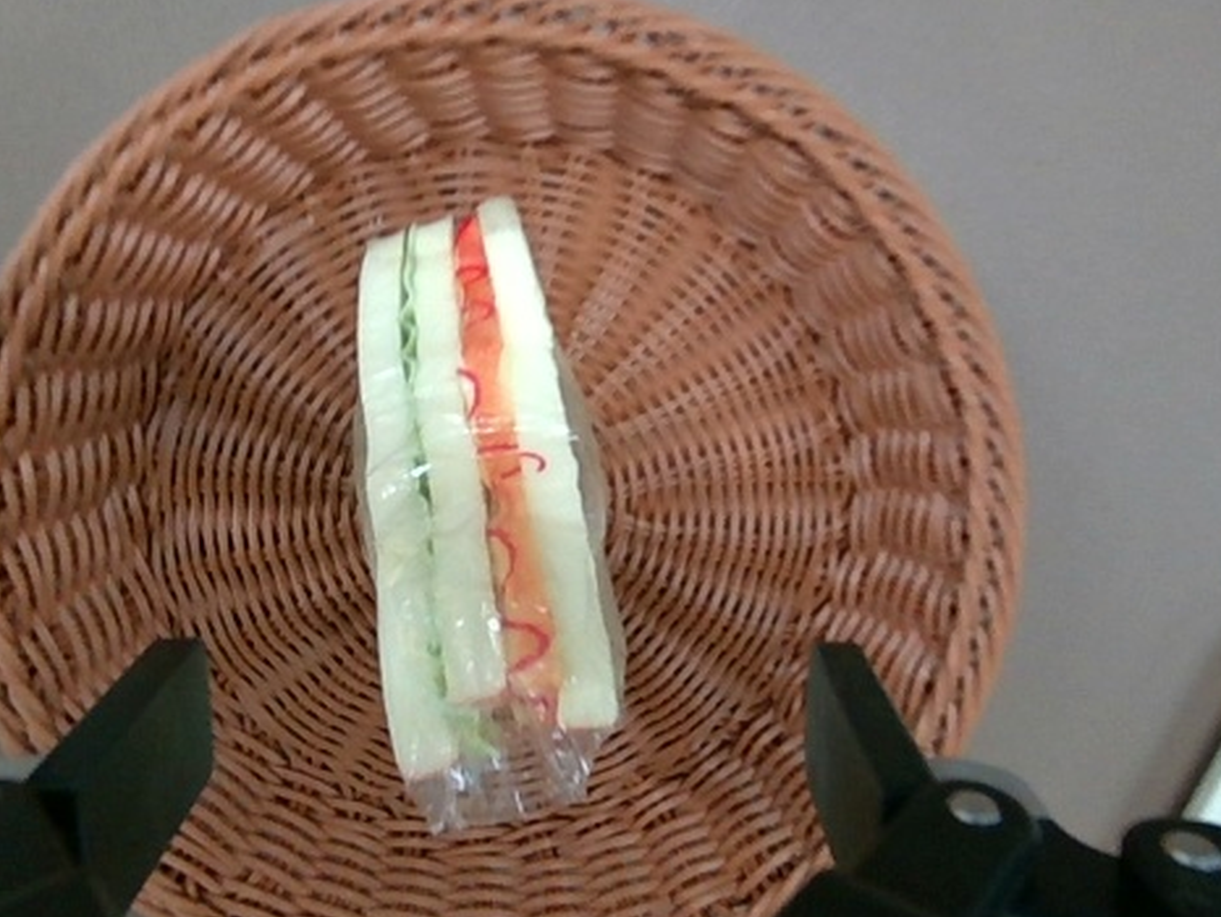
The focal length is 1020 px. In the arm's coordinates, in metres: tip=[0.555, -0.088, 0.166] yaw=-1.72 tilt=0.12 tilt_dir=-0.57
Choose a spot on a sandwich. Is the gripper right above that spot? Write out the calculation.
Sandwich: pixel (486, 512)
Spot straight below the gripper: (520, 570)
Gap right in the picture ≈ -0.007 m
Gap up in the picture ≈ 0.012 m
Picture right, in the arm's axes = (cos(yaw), sin(yaw)) = (cos(-1.72), sin(-1.72)) = (-0.149, -0.989)
Picture up, in the arm's axes = (-sin(yaw), cos(yaw)) = (0.989, -0.149)
Move = gap right × picture right + gap up × picture up = -0.007 × (-0.149, -0.989) + 0.012 × (0.989, -0.149) = (0.013, 0.005) m
Goal = tip + move = (0.555, -0.088) + (0.013, 0.005) = (0.568, -0.083) m
Distance to move = √(0.013² + 0.005²) = 0.014 m
Lined up (within 0.02 m)? 0.014 < 0.02, so yes
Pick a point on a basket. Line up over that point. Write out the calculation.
Basket: pixel (850, 349)
Spot straight below the gripper: (520, 570)
Gap right in the picture ≈ 0.098 m
Gap up in the picture ≈ 0.038 m
Picture right, in the arm's axes = (cos(yaw), sin(yaw)) = (cos(-1.72), sin(-1.72)) = (-0.149, -0.989)
Picture up, in the arm's axes = (-sin(yaw), cos(yaw)) = (0.989, -0.149)
Move = gap right × picture right + gap up × picture up = 0.098 × (-0.149, -0.989) + 0.038 × (0.989, -0.149) = (0.023, -0.103) m
Goal = tip + move = (0.555, -0.088) + (0.023, -0.103) = (0.578, -0.191) m
Distance to move = √(0.023² + (-0.103)²) = 0.106 m
Lined up before the move (within 0.02 m)? 0.106 ≥ 0.02, so no
